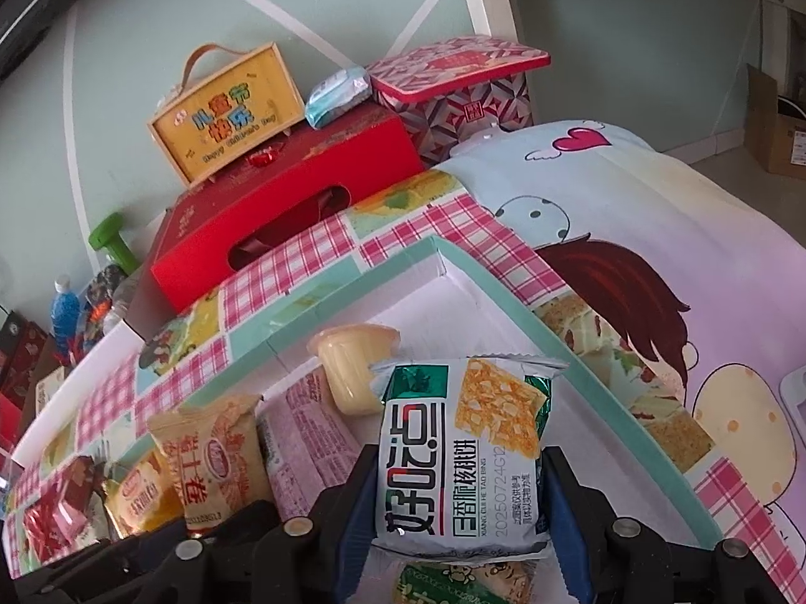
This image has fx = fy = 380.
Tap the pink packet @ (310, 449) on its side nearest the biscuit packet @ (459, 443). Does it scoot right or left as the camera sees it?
left
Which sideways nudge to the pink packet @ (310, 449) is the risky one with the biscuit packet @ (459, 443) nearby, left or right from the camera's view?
right
